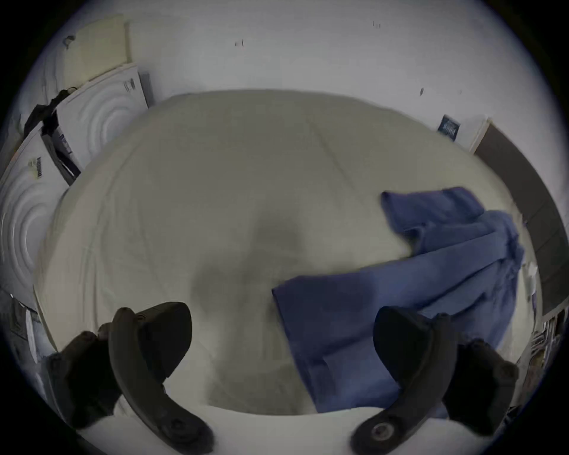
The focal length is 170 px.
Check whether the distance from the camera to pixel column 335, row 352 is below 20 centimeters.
Yep
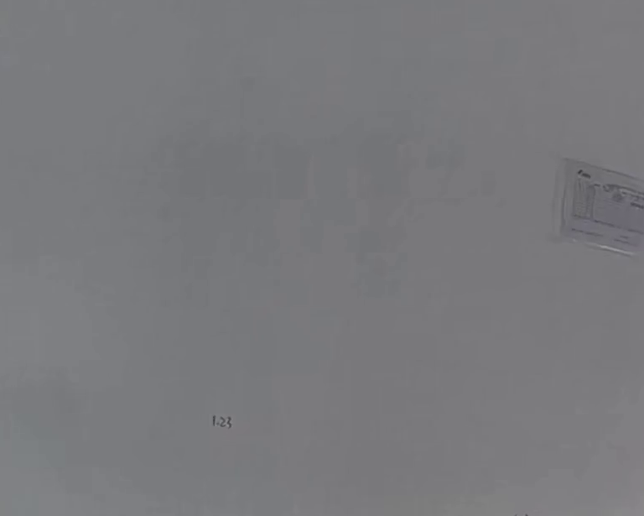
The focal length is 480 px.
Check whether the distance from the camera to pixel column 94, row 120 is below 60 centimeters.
Nope
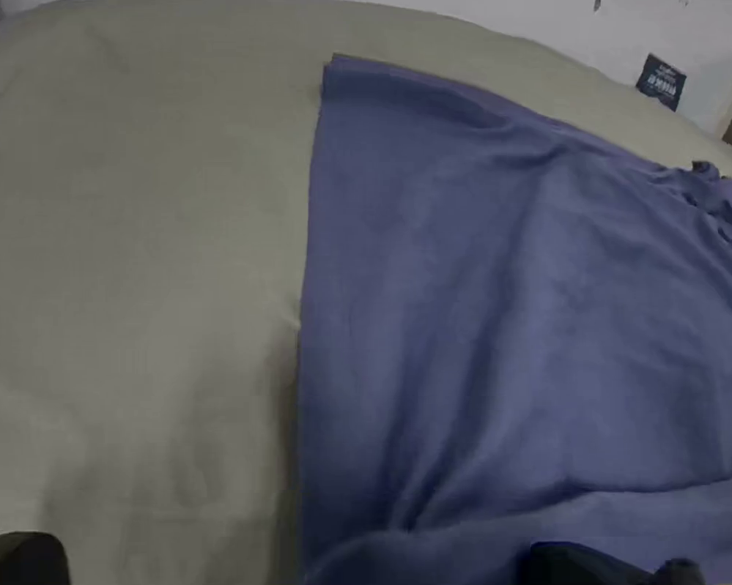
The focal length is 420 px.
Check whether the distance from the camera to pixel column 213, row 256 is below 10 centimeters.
Nope
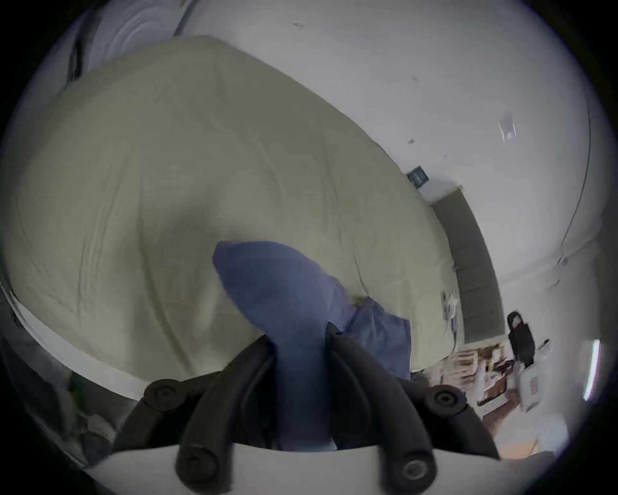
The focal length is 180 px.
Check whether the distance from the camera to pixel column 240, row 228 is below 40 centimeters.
Yep
